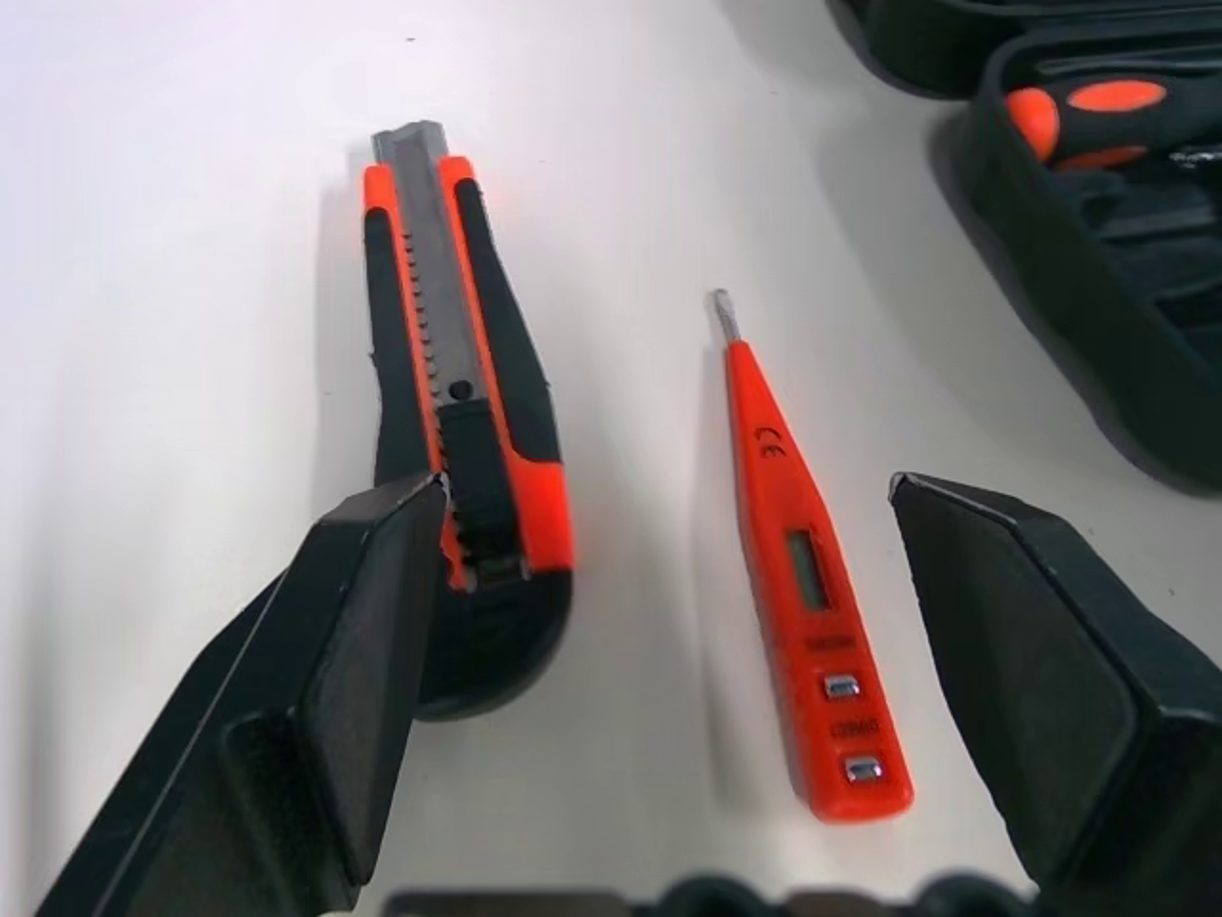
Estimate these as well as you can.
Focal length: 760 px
- longest side of the screwdriver located at 842,740: 3.9 in
- the screwdriver located at 842,740 width across: 0.7 in
- camera-to-screwdriver located at 842,740 distance: 5.1 in
